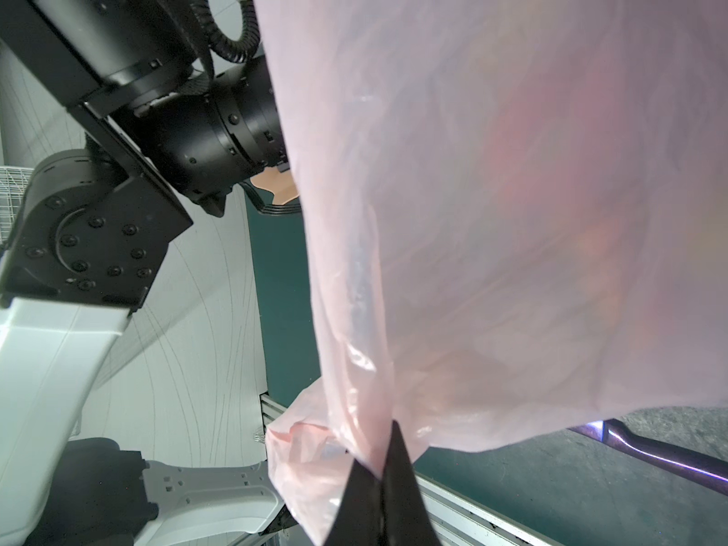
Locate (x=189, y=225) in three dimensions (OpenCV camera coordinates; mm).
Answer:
(-101, -26, 181)

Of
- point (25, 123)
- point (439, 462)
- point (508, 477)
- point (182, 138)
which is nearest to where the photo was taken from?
point (182, 138)

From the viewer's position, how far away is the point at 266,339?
734 mm

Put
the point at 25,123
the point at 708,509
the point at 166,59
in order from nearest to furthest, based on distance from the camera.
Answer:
the point at 166,59 < the point at 708,509 < the point at 25,123

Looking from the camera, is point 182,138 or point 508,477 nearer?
point 182,138

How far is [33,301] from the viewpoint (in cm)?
16.7

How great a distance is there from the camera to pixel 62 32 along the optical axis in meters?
0.138

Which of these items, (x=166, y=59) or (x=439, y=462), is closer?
(x=166, y=59)

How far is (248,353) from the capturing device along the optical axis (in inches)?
28.79

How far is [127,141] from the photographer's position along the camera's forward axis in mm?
169

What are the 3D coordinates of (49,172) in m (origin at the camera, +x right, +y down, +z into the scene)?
(-0.160, -0.048, 0.162)

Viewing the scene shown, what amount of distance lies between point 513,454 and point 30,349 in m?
0.393

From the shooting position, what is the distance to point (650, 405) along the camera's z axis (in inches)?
7.41

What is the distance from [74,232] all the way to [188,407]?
0.597 metres

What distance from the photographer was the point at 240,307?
28.46 inches

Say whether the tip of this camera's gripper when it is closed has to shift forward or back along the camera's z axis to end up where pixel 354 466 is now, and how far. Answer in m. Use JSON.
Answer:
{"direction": "back", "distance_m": 0.021}

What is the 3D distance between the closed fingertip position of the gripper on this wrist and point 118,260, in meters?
0.168

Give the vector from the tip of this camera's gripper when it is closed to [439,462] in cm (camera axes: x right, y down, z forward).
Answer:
(9.6, 18.1, 30.3)

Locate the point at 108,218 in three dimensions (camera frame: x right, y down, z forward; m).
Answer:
(-0.132, -0.027, 0.164)

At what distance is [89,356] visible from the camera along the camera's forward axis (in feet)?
0.620

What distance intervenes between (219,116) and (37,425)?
19.9cm

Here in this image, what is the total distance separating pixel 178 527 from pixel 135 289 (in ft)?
0.796

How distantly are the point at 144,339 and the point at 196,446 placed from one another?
0.764ft

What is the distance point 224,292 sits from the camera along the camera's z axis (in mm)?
700

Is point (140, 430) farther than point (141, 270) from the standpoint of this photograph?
Yes

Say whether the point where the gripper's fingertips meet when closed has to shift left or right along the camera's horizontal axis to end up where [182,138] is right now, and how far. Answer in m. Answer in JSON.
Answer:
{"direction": "left", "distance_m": 0.106}

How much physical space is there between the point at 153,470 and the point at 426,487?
0.315m
